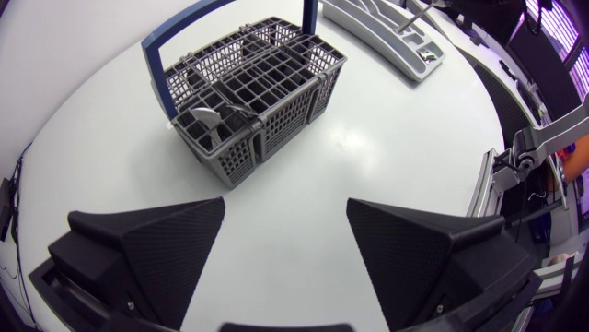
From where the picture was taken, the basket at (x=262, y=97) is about 21.1 cm away.
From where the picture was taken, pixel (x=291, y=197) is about 28.6 cm away.
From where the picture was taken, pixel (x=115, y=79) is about 36.7 cm away.
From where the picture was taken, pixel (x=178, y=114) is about 19.1 cm away.
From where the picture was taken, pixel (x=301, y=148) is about 32.1 cm away.
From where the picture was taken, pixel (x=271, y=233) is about 26.2 cm away.
